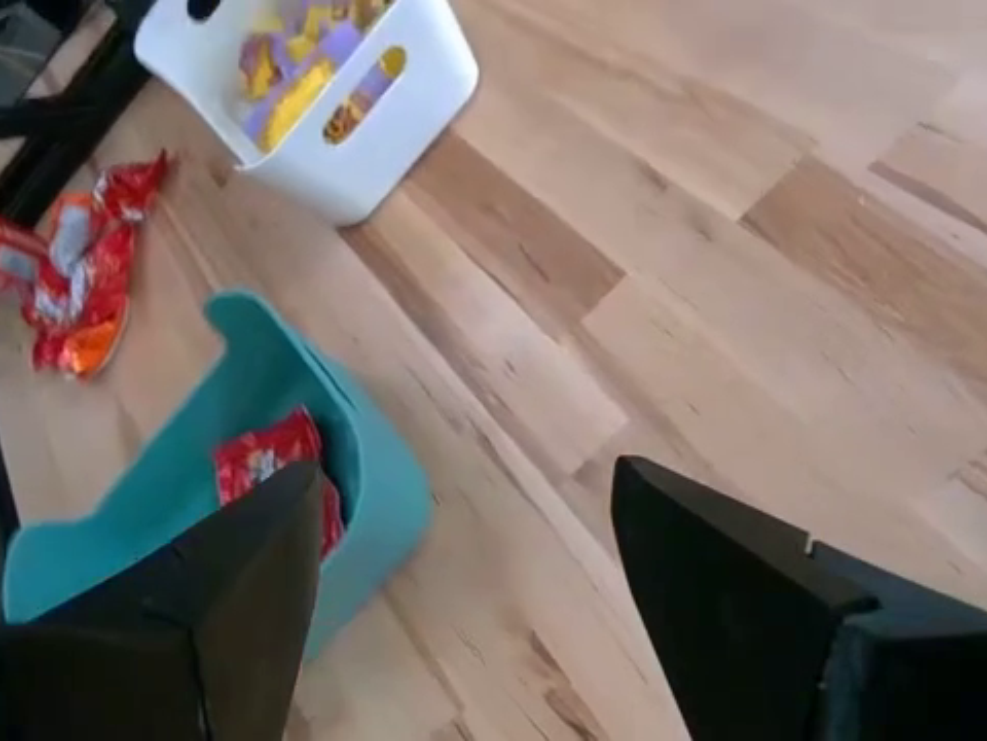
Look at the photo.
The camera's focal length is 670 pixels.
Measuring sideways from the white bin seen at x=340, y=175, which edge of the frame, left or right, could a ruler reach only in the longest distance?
right
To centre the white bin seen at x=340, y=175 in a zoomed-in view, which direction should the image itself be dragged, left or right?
right
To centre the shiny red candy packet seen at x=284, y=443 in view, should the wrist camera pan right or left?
left
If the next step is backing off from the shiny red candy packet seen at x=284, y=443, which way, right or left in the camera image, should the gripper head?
right
